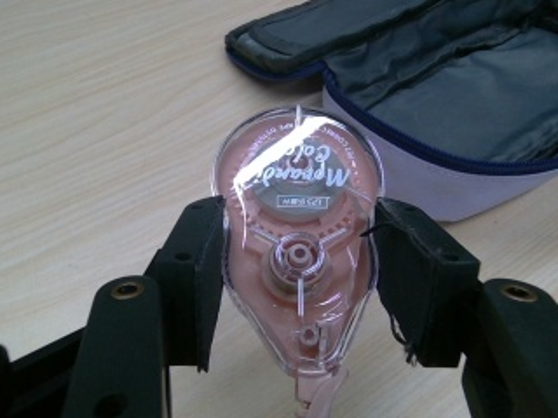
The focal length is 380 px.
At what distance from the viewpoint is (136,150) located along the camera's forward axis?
0.236 metres

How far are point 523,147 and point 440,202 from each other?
7.3 cm

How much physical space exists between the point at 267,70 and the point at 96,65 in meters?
0.143

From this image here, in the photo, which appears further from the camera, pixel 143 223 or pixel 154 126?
pixel 154 126

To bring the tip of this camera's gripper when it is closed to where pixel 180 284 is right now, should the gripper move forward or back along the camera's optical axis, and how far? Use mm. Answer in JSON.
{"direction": "back", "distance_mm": 43}

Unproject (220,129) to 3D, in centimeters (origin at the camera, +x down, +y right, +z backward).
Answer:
(-5.2, -3.8, -24.6)

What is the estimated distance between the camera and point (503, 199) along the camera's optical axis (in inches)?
7.46

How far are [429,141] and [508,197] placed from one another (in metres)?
0.056

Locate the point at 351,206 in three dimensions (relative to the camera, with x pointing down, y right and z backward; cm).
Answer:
(-0.1, 1.9, -9.9)

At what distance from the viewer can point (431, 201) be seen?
0.616ft

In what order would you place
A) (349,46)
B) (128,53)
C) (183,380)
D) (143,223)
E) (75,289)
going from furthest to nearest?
1. (128,53)
2. (349,46)
3. (143,223)
4. (75,289)
5. (183,380)

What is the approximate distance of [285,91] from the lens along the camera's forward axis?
26.7cm

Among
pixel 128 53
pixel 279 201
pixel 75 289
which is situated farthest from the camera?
pixel 128 53

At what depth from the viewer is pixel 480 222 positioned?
205mm

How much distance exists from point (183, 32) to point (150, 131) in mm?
119

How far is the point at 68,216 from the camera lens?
0.681 feet

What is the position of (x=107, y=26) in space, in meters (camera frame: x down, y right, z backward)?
(-0.157, -0.148, -0.321)

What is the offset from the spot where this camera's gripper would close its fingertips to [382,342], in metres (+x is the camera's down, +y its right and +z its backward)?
(0.052, 0.040, -0.055)

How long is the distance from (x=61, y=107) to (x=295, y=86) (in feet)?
0.543

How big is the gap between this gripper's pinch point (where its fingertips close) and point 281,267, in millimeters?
26

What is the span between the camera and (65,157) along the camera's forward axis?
0.766 ft

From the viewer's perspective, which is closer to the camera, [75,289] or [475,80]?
[75,289]

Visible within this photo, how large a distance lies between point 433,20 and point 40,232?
0.283 m

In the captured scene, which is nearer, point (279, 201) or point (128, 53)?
point (279, 201)

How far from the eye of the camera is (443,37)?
277mm

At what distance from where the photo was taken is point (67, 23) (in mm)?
326

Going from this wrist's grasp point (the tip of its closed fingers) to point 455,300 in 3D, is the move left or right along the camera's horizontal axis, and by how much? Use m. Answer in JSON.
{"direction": "right", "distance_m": 0.026}
